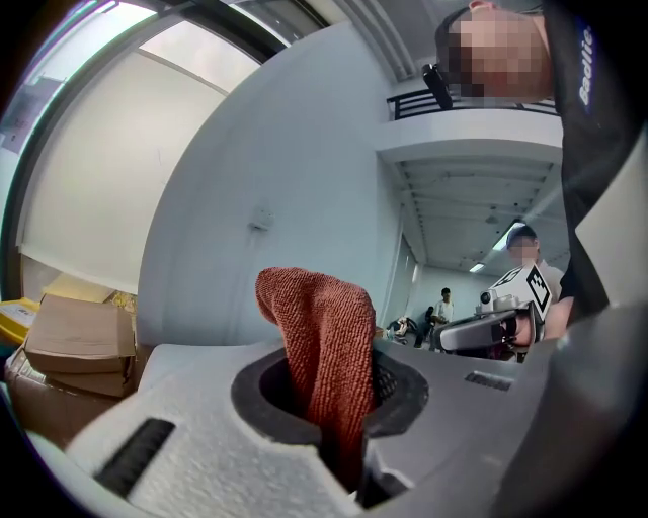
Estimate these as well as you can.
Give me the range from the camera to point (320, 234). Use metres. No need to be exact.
Point (320, 234) lies at roughly 0.87m from the camera.
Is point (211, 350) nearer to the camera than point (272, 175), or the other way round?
Comparing point (272, 175) with point (211, 350), the nearer to the camera is point (211, 350).
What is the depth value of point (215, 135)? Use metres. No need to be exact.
From the lens, point (215, 135) is about 0.38m away.
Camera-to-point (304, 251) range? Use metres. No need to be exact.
The distance between the lens and point (304, 251) is 0.80m.
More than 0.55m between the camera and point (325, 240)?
yes
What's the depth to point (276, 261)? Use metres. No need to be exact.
The distance between the lens and point (276, 261) is 0.68m.
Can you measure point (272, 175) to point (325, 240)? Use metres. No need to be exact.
A straight line from point (272, 175) to point (325, 240) would be 0.46m long.
